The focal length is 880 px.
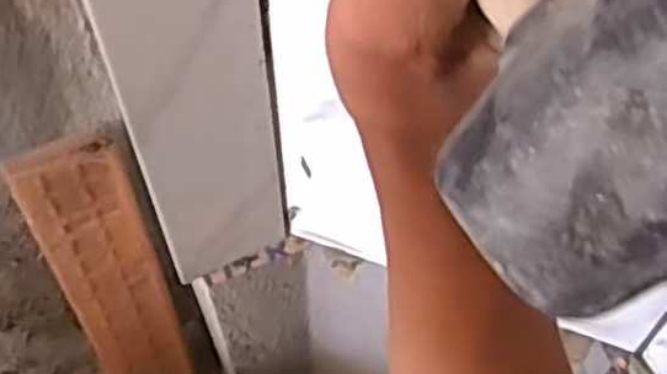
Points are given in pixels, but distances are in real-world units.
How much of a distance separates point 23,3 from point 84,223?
0.714ft

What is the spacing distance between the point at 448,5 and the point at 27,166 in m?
0.538

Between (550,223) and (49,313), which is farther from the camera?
(49,313)

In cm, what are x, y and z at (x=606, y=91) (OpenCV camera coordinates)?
(4.8, -1.7, 15.4)

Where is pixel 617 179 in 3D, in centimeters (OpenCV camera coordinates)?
(5.1, -0.1, 15.6)

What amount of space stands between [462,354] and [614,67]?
0.569 feet

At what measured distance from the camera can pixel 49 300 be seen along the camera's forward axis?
0.844 m

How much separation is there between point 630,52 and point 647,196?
26mm

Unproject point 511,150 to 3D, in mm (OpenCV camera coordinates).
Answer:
(34, -7, 169)

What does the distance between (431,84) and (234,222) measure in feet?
1.309

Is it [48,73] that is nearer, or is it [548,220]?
[548,220]

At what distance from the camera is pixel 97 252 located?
745 mm

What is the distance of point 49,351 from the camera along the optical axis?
3.013 ft

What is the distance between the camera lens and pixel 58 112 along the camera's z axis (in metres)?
0.646

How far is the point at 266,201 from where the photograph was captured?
0.591 metres

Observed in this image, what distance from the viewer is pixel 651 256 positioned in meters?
0.164

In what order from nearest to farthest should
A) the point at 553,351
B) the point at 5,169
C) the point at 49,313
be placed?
the point at 553,351, the point at 5,169, the point at 49,313

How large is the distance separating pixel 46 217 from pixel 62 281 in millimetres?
85

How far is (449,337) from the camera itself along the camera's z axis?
1.003 feet

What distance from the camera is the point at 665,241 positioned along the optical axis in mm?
160

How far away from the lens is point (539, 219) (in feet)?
0.548

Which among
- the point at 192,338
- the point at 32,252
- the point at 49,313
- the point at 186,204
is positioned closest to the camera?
the point at 186,204

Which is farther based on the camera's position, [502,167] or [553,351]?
[553,351]
